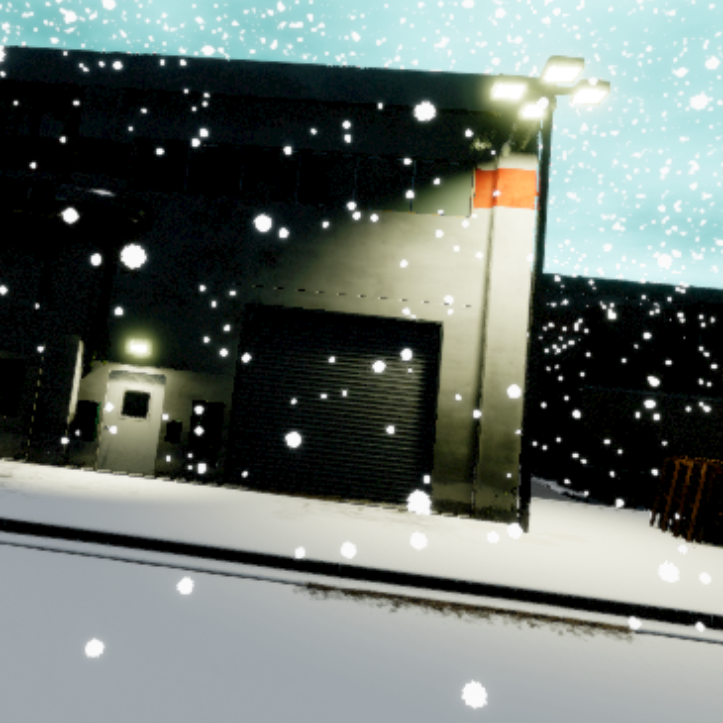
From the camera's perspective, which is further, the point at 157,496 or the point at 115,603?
the point at 157,496

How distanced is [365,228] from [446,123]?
3.48 meters

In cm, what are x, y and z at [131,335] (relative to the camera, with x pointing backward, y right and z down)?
(-1576, -594, -71)

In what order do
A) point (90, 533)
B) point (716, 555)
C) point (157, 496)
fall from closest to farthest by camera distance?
point (90, 533)
point (157, 496)
point (716, 555)

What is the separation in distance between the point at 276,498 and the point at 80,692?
354 inches

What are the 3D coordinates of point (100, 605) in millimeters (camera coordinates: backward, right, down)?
(-7068, -2945, 2691)

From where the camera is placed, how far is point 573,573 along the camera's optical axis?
10.7 m

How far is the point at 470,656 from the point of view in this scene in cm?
719

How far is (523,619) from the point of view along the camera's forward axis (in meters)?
8.82

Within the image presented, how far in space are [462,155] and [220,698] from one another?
14.0 meters

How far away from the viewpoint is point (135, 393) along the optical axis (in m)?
15.8

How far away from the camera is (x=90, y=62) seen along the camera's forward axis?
15890mm

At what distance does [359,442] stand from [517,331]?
4713 millimetres

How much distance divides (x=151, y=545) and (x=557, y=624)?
5.61 meters

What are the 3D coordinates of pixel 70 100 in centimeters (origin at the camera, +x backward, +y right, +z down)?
(-1604, -796, -717)

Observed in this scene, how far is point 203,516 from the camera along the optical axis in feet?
36.8

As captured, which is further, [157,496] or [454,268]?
[454,268]

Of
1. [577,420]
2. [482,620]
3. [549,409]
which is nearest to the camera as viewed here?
[482,620]

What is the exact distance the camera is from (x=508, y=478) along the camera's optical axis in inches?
614

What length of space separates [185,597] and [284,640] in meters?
1.59

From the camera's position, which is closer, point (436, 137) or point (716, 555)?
point (716, 555)

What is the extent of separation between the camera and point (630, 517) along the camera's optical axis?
18349 millimetres

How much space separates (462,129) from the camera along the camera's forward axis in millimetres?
16254
